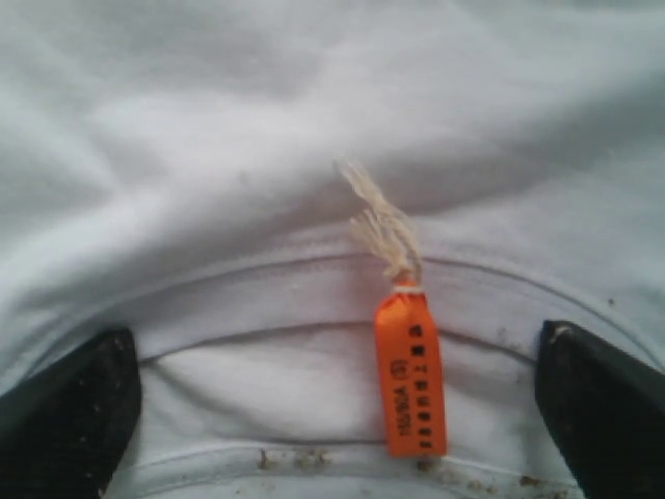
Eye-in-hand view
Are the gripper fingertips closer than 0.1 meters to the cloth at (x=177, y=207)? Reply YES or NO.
YES
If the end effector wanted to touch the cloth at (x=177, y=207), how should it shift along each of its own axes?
left by 0.036 meters, up by 0.035 meters, forward by 0.009 meters
